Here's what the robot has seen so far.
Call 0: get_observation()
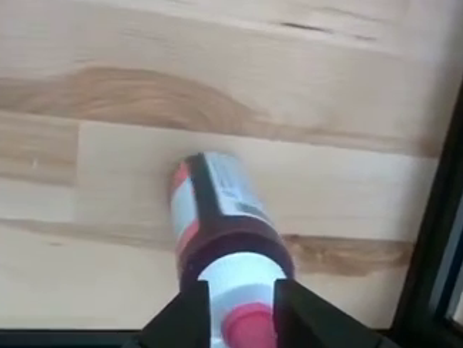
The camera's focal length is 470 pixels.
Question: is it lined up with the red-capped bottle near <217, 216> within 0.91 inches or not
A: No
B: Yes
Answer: B

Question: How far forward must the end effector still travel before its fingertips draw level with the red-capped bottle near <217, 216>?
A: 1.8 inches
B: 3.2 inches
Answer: A

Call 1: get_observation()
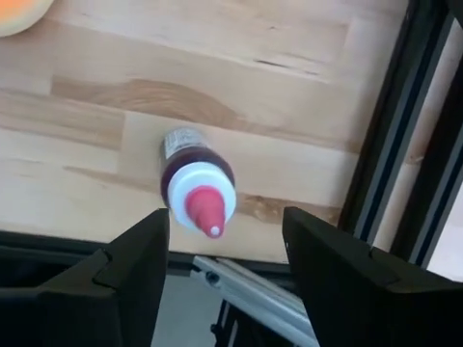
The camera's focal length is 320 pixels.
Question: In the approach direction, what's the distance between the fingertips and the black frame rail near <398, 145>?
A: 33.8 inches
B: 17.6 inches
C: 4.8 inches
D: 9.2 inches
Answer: C

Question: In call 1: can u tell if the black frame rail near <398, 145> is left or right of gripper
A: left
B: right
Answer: B

